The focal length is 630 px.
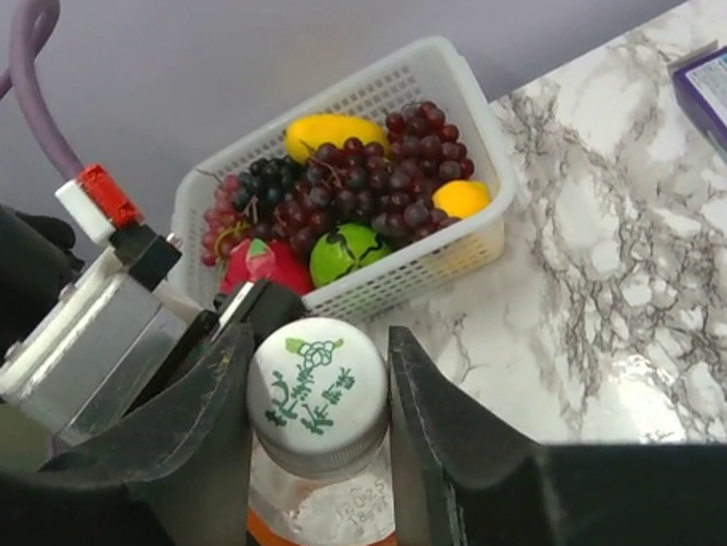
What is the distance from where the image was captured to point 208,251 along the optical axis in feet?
2.228

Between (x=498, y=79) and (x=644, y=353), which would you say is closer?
(x=644, y=353)

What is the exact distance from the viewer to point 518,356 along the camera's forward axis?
1.730ft

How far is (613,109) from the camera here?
61.4 centimetres

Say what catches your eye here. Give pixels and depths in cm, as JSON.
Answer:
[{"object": "whitish cap", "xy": [318, 379], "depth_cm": 12.5}]

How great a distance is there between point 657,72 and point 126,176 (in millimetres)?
598

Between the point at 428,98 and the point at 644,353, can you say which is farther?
the point at 428,98

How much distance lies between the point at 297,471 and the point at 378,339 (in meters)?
0.480

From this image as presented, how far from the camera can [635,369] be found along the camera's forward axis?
477 mm

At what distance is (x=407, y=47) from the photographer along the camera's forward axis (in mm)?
649

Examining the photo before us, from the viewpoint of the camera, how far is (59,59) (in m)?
0.622

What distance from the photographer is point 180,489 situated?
8.0 cm

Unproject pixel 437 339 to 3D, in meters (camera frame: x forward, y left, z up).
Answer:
(0.574, -0.067, -0.060)

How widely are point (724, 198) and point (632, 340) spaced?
0.145 metres

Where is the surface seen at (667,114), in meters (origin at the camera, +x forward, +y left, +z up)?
(0.582, -0.283, 0.148)

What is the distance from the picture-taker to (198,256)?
678 mm

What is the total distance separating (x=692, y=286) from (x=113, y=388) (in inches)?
18.19

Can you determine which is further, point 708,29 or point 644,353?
point 708,29
